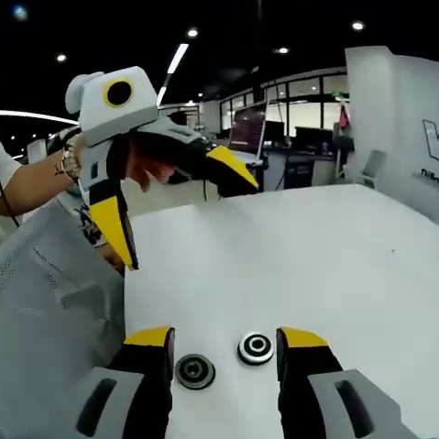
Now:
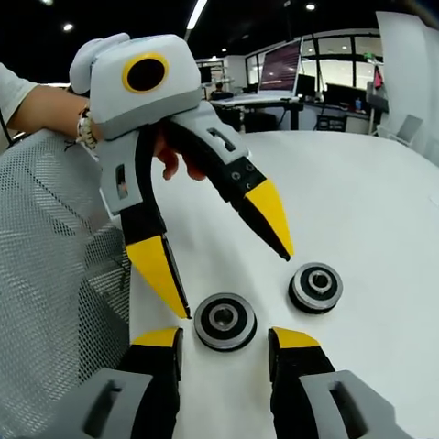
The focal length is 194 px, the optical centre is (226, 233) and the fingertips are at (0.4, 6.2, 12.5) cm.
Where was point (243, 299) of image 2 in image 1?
[205, 357]
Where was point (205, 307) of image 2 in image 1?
[181, 363]
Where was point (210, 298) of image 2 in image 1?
[184, 357]
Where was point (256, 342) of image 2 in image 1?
[216, 383]
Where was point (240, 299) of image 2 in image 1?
[203, 358]
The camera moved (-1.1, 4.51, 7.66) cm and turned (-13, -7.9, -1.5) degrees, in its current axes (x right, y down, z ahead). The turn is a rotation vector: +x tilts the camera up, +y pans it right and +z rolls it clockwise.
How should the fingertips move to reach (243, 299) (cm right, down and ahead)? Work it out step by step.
In image 1: (205, 357)
Lens distortion: too large to triangulate
Estimated depth: about 13.3 cm
Right of the camera: about 1.2 cm
Down from the camera: about 4.7 cm
From the fingertips = (right, down, depth) - fingertips = (1.2, 4.7, 13.3) - (0.4, 6.2, 12.5) = (0.8, -1.5, 0.8) cm
Between the fingers? maybe
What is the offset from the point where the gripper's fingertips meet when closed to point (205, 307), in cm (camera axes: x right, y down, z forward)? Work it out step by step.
In image 1: (181, 363)
Lens distortion: too large to triangulate
Estimated depth: about 13.1 cm
Right of the camera: about -1.5 cm
Down from the camera: about 5.3 cm
From the fingertips = (right, down, depth) - fingertips = (-1.5, 5.3, 13.1) - (0.4, 6.2, 12.5) = (-1.9, -0.9, 0.6) cm
Between the fingers? maybe
